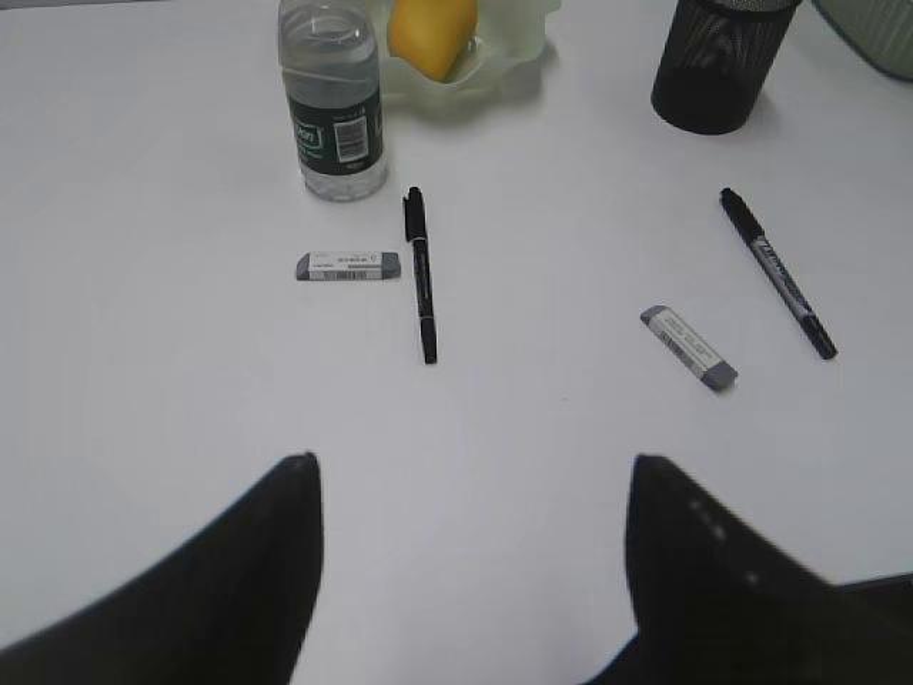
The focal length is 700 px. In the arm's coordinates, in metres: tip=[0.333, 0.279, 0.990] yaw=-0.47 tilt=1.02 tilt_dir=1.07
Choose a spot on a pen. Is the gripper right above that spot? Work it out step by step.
Pen: pixel (421, 270)
Where the gripper would land: below the picture
Offset right in the picture ≈ -0.016 m
Offset up in the picture ≈ 0.245 m
Picture right, in the arm's axes = (cos(yaw), sin(yaw)) = (cos(-0.47), sin(-0.47)) = (0.892, -0.453)
Picture up, in the arm's axes = (-sin(yaw), cos(yaw)) = (0.453, 0.892)
Move = offset right × picture right + offset up × picture up = -0.016 × (0.892, -0.453) + 0.245 × (0.453, 0.892) = (0.097, 0.226) m
Goal = tip + move = (0.333, 0.279) + (0.097, 0.226) = (0.430, 0.505) m
Length of the move = √(0.097² + 0.226²) = 0.246 m
Lined up (within 0.02 m)? 0.246 ≥ 0.02, so no
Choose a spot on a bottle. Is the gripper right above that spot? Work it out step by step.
Bottle: pixel (333, 116)
Where the gripper would land: below the picture
Offset right in the picture ≈ -0.073 m
Offset up in the picture ≈ 0.311 m
Picture right, in the arm's axes = (cos(yaw), sin(yaw)) = (cos(-0.47), sin(-0.47)) = (0.892, -0.453)
Picture up, in the arm's axes = (-sin(yaw), cos(yaw)) = (0.453, 0.892)
Move = offset right × picture right + offset up × picture up = -0.073 × (0.892, -0.453) + 0.311 × (0.453, 0.892) = (0.076, 0.310) m
Goal = tip + move = (0.333, 0.279) + (0.076, 0.310) = (0.409, 0.589) m
Length of the move = √(0.076² + 0.310²) = 0.319 m
Lined up (within 0.02 m)? 0.319 ≥ 0.02, so no
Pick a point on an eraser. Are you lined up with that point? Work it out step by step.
Eraser: pixel (347, 264)
Where the gripper would land: below the picture
Offset right in the picture ≈ -0.062 m
Offset up in the picture ≈ 0.248 m
Picture right, in the arm's axes = (cos(yaw), sin(yaw)) = (cos(-0.47), sin(-0.47)) = (0.892, -0.453)
Picture up, in the arm's axes = (-sin(yaw), cos(yaw)) = (0.453, 0.892)
Move = offset right × picture right + offset up × picture up = -0.062 × (0.892, -0.453) + 0.248 × (0.453, 0.892) = (0.057, 0.249) m
Goal = tip + move = (0.333, 0.279) + (0.057, 0.249) = (0.390, 0.528) m
Length of the move = √(0.057² + 0.249²) = 0.255 m
Lined up (within 0.02 m)? 0.255 ≥ 0.02, so no
